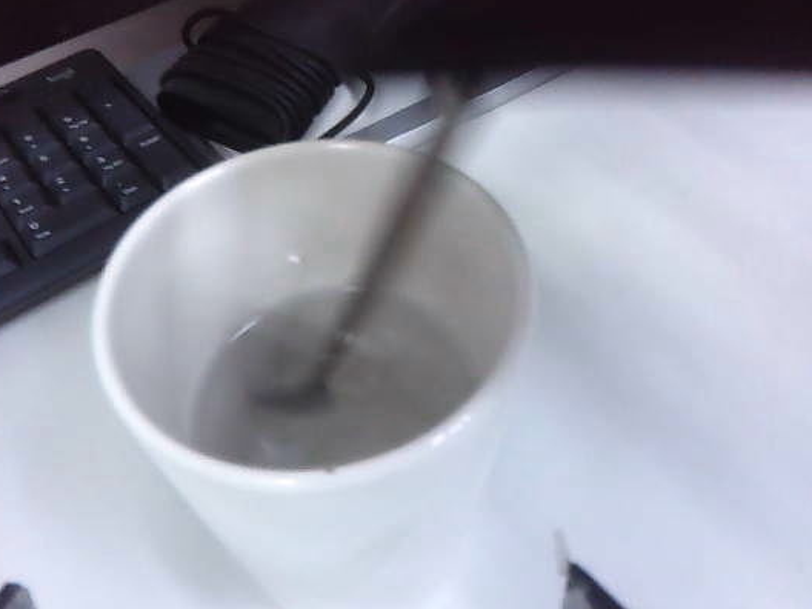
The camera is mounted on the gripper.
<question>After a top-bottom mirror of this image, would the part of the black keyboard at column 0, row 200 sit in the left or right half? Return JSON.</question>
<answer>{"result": "left"}</answer>
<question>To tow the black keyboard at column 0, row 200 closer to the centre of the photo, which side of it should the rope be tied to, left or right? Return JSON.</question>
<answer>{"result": "right"}</answer>
